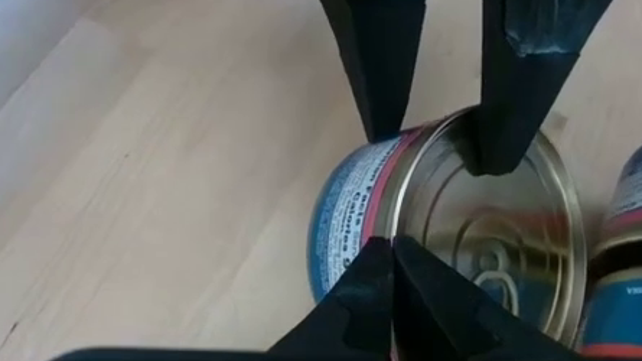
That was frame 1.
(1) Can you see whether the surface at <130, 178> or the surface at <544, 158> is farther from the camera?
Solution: the surface at <130, 178>
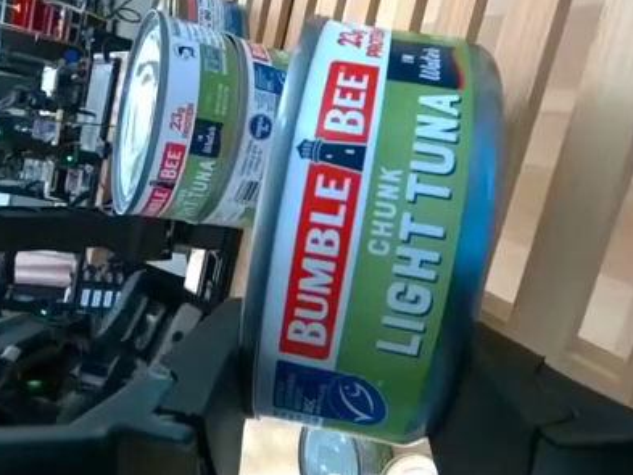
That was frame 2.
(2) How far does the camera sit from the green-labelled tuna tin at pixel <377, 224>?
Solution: 7.6 centimetres
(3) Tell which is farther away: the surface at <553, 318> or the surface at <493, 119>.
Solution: the surface at <553, 318>
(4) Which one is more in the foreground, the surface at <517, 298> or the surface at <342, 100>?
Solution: the surface at <342, 100>
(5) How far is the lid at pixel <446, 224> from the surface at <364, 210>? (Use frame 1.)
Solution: 2.3 centimetres
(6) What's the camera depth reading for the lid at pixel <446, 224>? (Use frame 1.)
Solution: 12.7 centimetres
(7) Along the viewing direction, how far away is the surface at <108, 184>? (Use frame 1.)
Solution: 20.6 centimetres
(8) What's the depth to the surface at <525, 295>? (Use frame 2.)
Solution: 12.7 centimetres
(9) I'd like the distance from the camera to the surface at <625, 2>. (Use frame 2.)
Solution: 11.3 centimetres
